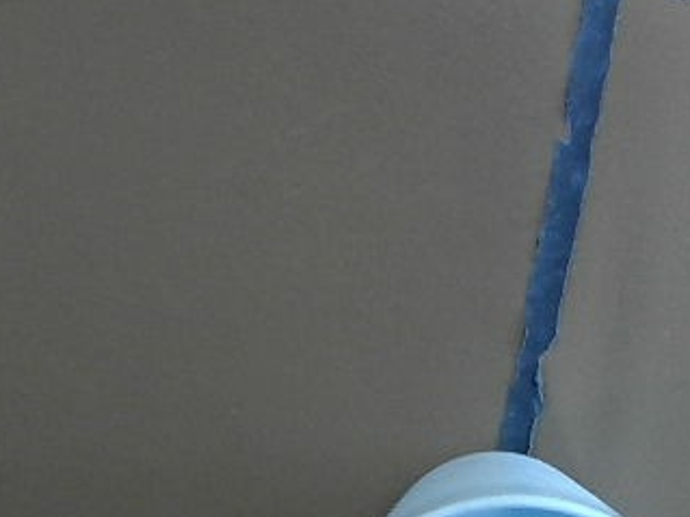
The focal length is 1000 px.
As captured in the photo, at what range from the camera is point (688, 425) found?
247 mm

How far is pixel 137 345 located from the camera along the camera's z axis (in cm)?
26.2

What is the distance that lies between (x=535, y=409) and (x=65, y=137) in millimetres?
138

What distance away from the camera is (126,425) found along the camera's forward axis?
0.861ft

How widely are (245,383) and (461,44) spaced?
10.2 centimetres

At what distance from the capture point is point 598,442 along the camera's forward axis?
0.818 feet

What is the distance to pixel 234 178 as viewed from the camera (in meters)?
0.258

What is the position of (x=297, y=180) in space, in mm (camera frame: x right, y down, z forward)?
(-12, -20, 256)

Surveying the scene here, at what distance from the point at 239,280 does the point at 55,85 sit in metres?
0.068

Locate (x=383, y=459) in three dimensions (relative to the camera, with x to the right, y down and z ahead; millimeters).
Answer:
(10, 51, 256)

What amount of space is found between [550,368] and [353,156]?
7.3cm

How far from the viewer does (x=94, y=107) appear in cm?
26.1

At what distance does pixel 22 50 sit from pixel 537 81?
131mm

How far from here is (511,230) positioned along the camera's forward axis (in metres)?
0.250

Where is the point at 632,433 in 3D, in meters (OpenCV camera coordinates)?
(0.073, 0.044, 0.248)

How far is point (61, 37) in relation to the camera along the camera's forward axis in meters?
0.262

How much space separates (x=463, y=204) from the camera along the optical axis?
9.91 inches

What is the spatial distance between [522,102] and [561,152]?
16 mm
